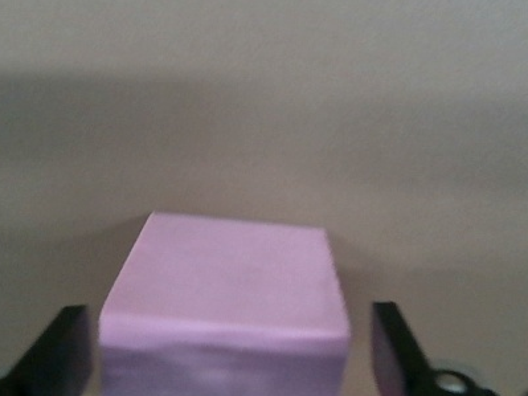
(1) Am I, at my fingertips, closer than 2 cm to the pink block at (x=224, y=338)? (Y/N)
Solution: N
